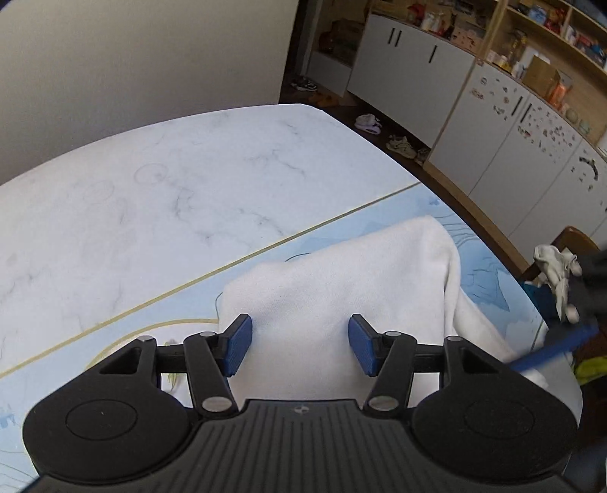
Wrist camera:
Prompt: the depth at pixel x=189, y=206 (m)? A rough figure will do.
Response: 0.3 m

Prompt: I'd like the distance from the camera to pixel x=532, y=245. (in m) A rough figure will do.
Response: 1.2 m

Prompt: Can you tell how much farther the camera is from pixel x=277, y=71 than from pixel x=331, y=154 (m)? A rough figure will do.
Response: 0.5 m

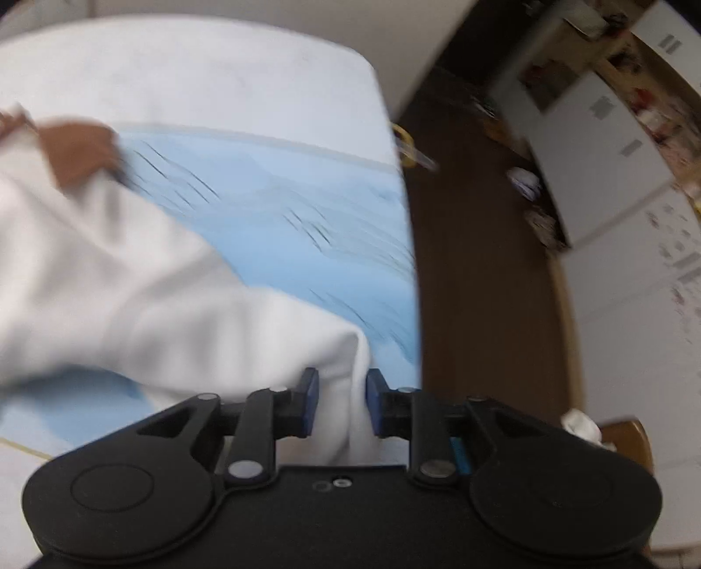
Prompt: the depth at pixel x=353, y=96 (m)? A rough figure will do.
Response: 0.3 m

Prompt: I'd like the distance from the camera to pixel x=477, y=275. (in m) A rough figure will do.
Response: 1.2 m

